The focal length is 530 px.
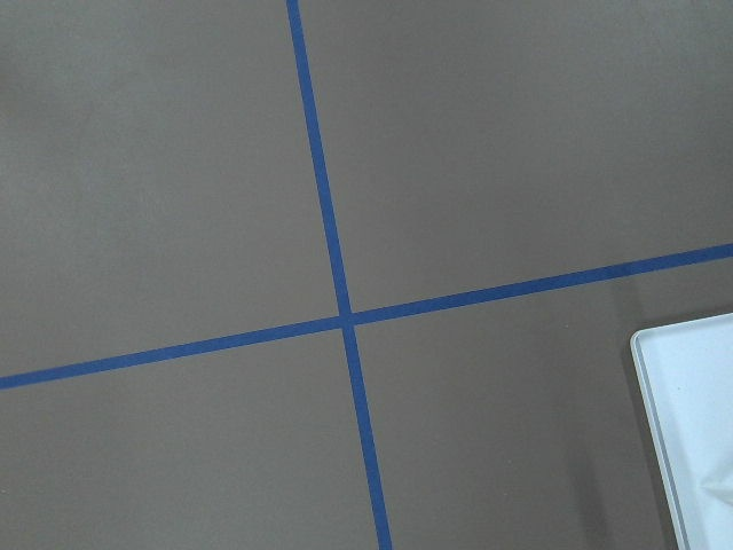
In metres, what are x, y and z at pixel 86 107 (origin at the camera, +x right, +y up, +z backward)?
(-0.249, 0.152, -0.472)

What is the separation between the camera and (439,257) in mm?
427

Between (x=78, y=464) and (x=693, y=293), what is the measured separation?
507 millimetres

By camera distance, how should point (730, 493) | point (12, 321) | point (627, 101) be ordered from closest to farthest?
point (730, 493) < point (627, 101) < point (12, 321)

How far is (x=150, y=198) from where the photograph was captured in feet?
1.50

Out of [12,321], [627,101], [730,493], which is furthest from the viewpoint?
[12,321]

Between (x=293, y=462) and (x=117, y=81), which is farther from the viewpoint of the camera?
(x=117, y=81)

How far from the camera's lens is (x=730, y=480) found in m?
0.39

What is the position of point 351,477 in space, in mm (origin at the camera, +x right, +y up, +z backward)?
(-12, -155, -414)

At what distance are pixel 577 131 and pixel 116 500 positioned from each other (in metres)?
0.48

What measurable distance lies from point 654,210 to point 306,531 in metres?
0.37

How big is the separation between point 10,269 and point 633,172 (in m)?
0.53

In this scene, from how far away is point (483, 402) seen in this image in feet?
1.35

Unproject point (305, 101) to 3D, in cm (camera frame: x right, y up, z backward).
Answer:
(-5.2, 15.0, -45.2)

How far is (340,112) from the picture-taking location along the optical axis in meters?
0.45

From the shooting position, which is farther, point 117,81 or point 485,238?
point 117,81

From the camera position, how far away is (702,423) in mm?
392

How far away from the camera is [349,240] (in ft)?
1.43

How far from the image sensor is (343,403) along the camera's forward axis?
421 mm

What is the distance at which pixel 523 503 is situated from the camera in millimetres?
400

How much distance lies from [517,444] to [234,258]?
0.882ft

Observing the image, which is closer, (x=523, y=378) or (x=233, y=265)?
(x=523, y=378)

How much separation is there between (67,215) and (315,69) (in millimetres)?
250
